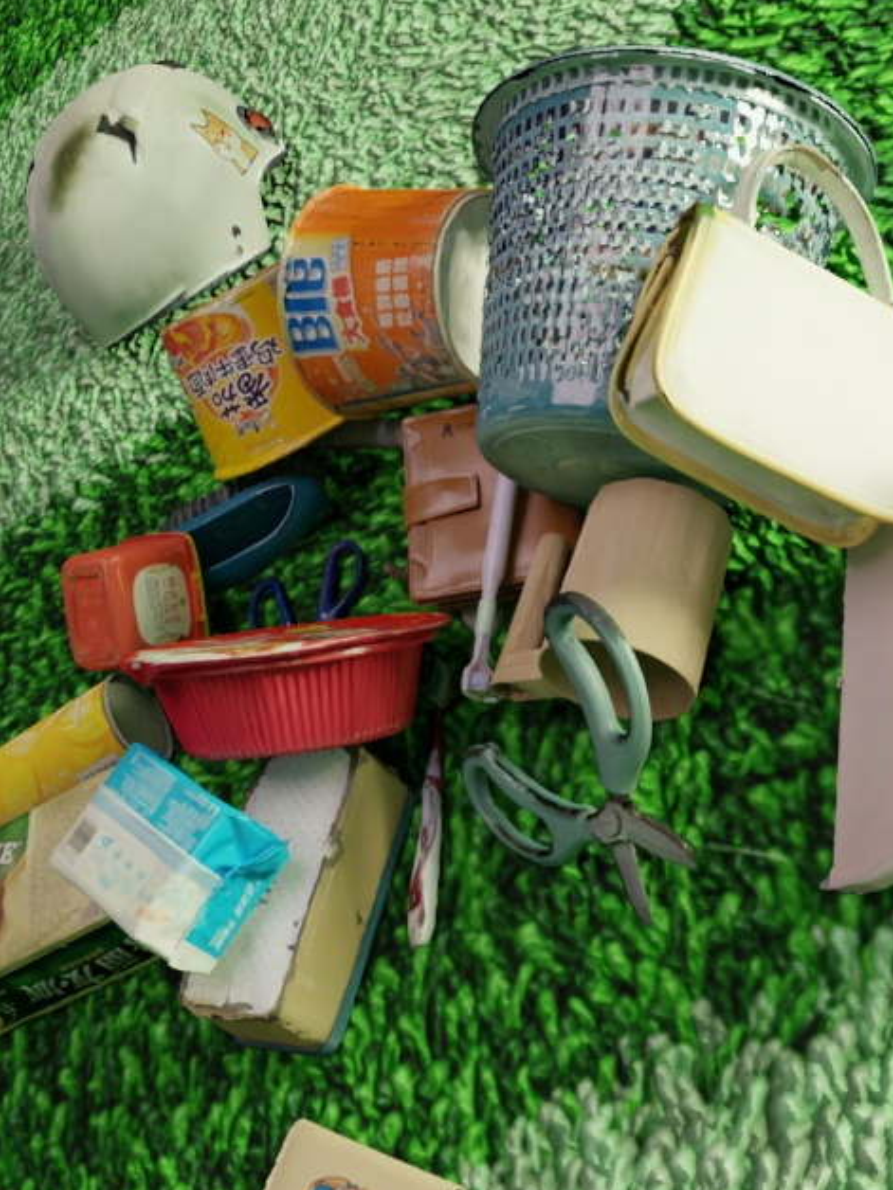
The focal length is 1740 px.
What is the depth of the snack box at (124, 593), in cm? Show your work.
Opposite edges: (65, 615), (203, 588)
Real size ≈ 9.5 cm
Size in pixels = √((203 − 65)² + (615 − 588)²) = 141 px
Depth = focal length × real size ÷ size in pixels = 1740 × 9.5 ÷ 141 = 117.2 cm
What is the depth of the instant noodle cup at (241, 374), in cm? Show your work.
Opposite edges: (216, 299), (283, 458)
Real size ≈ 11.8 cm
Size in pixels = √((283 − 216)² + (458 − 299)²) = 173 px
Depth = focal length × real size ÷ size in pixels = 1740 × 11.8 ÷ 173 = 118.7 cm
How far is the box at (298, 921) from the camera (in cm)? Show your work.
Opposite edges: (351, 750), (248, 1045)
Real size ≈ 17.6 cm
Size in pixels = √((351 − 248)² + (1045 − 750)²) = 312 px
Depth = focal length × real size ÷ size in pixels = 1740 × 17.6 ÷ 312 = 98.2 cm
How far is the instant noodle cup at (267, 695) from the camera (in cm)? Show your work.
Opposite edges: (125, 662), (448, 622)
Real size ≈ 18.8 cm
Size in pixels = √((448 − 125)² + (662 − 622)²) = 325 px
Depth = focal length × real size ÷ size in pixels = 1740 × 18.8 ÷ 325 = 100.7 cm
